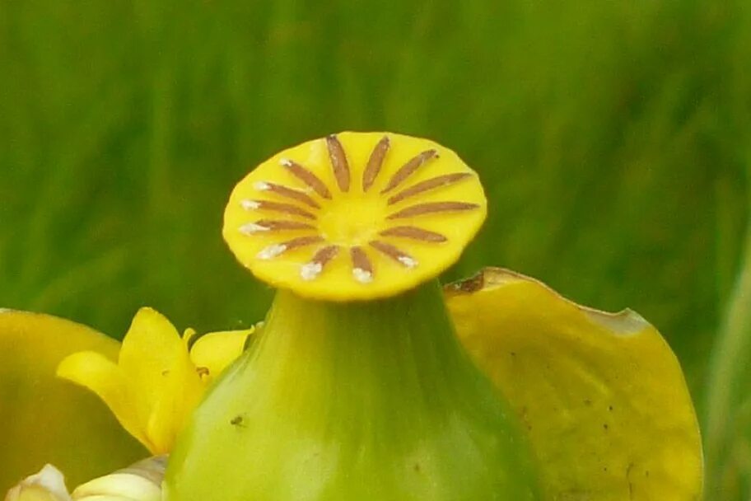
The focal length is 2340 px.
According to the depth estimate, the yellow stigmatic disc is 12 cm from the camera.
